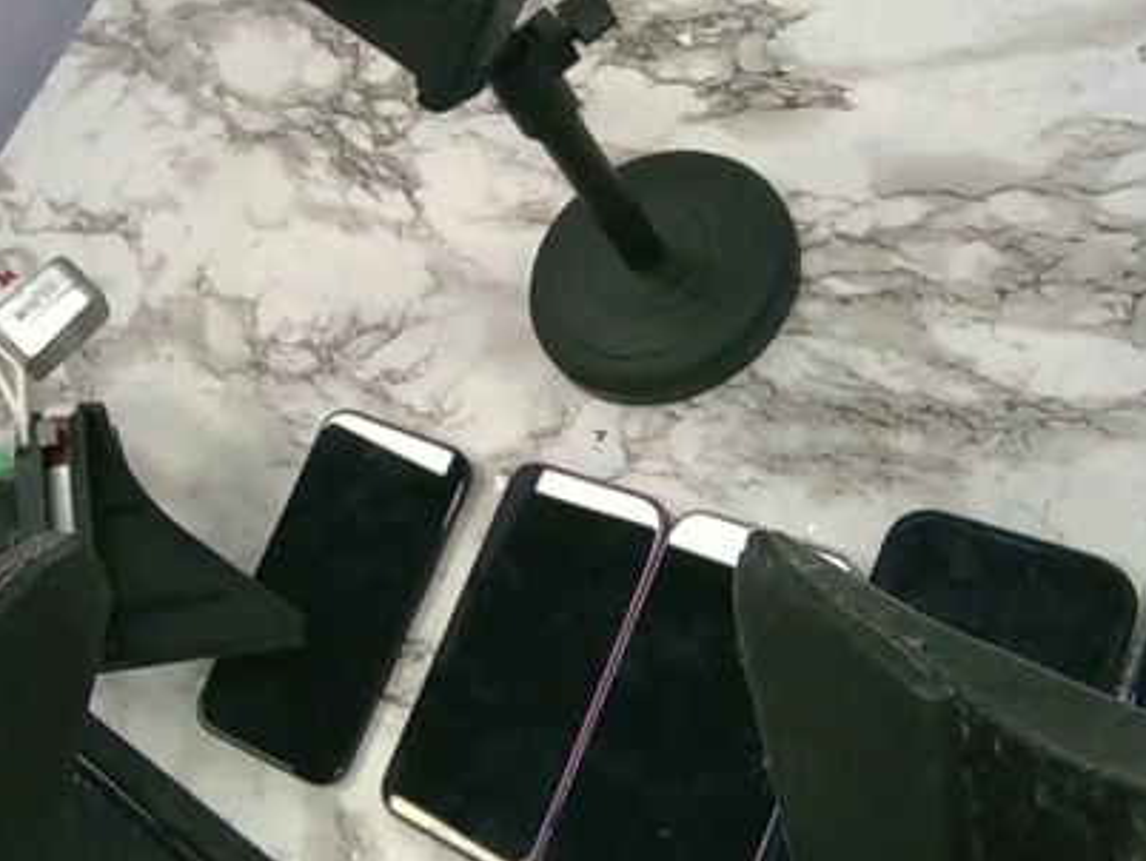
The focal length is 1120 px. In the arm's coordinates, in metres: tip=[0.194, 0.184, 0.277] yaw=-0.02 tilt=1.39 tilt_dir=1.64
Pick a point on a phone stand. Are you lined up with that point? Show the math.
Phone stand: pixel (665, 277)
Spot straight below the gripper: (826, 823)
Error right in the picture ≈ -0.023 m
Error up in the picture ≈ 0.203 m
Picture right, in the arm's axes = (cos(yaw), sin(yaw)) = (cos(-0.02), sin(-0.02)) = (1.000, -0.020)
Picture up, in the arm's axes = (-sin(yaw), cos(yaw)) = (0.020, 1.000)
Move = error right × picture right + error up × picture up = -0.023 × (1.000, -0.020) + 0.203 × (0.020, 1.000) = (-0.019, 0.203) m
Target = tip + move = (0.194, 0.184) + (-0.019, 0.203) = (0.175, 0.387) m
Length of the move = √((-0.019)² + 0.203²) = 0.204 m
Lined up (within 0.02 m)? 0.204 ≥ 0.02, so no
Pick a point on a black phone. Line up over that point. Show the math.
Black phone: pixel (1039, 600)
Spot straight below the gripper: (826, 823)
Error right in the picture ≈ 0.077 m
Error up in the picture ≈ 0.058 m
Picture right, in the arm's axes = (cos(yaw), sin(yaw)) = (cos(-0.02), sin(-0.02)) = (1.000, -0.020)
Picture up, in the arm's axes = (-sin(yaw), cos(yaw)) = (0.020, 1.000)
Move = error right × picture right + error up × picture up = 0.077 × (1.000, -0.020) + 0.058 × (0.020, 1.000) = (0.078, 0.056) m
Target = tip + move = (0.194, 0.184) + (0.078, 0.056) = (0.272, 0.240) m
Length of the move = √(0.078² + 0.056²) = 0.096 m
Already lined up (within 0.02 m)? 0.096 ≥ 0.02, so no
